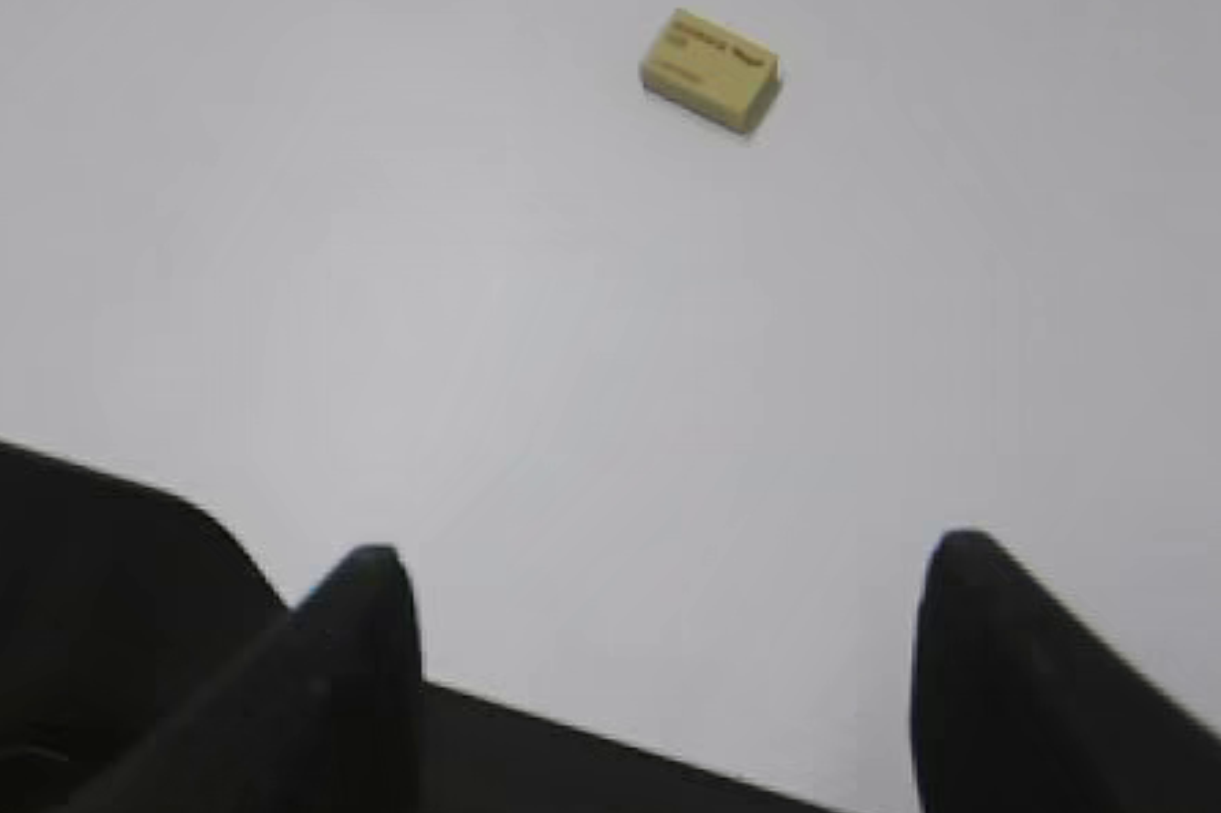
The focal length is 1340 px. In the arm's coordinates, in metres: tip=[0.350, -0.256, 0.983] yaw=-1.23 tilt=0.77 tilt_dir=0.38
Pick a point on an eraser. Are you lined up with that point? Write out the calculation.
Eraser: pixel (702, 67)
Spot straight below the gripper: (694, 762)
Error right in the picture ~ 0.006 m
Error up in the picture ~ 0.177 m
Picture right, in the arm's axes = (cos(yaw), sin(yaw)) = (cos(-1.23), sin(-1.23)) = (0.334, -0.942)
Picture up, in the arm's axes = (-sin(yaw), cos(yaw)) = (0.942, 0.334)
Move = error right * picture right + error up * picture up = 0.006 * (0.334, -0.942) + 0.177 * (0.942, 0.334) = (0.169, 0.053) m
Target = tip + move = (0.350, -0.256) + (0.169, 0.053) = (0.519, -0.203) m
Length of the move = sqrt(0.169**2 + 0.053**2) = 0.177 m
Lined up (within 0.02 m)? 0.177 >= 0.02, so no
